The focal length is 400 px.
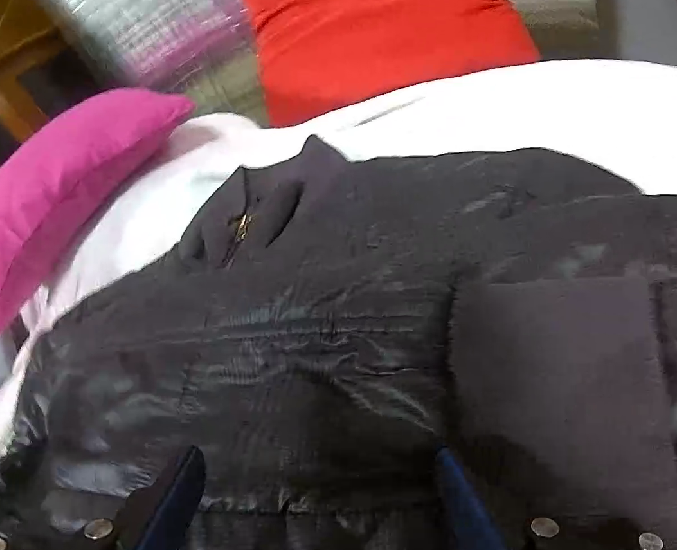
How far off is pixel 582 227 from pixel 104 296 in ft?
1.29

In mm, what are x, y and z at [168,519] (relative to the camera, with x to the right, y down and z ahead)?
(-40, 56, 74)

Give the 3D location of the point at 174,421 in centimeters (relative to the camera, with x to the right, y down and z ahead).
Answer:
(-8.3, 7.1, 17.7)

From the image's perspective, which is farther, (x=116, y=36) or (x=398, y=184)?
(x=116, y=36)

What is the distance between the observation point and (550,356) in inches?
4.74

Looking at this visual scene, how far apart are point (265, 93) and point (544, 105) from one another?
1.322 ft

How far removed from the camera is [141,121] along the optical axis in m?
0.37

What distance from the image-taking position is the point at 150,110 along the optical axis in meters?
0.38

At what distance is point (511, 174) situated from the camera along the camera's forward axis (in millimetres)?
202

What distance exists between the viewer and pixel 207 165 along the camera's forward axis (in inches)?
17.04

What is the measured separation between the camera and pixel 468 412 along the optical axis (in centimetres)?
12.3

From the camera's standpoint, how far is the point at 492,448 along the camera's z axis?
11.1 centimetres

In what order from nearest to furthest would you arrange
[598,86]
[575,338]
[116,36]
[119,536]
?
[119,536] < [575,338] < [598,86] < [116,36]

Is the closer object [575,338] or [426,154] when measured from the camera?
[575,338]

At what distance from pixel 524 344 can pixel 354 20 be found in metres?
0.51

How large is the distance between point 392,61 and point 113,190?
38.6 centimetres

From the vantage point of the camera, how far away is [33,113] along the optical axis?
59.5cm
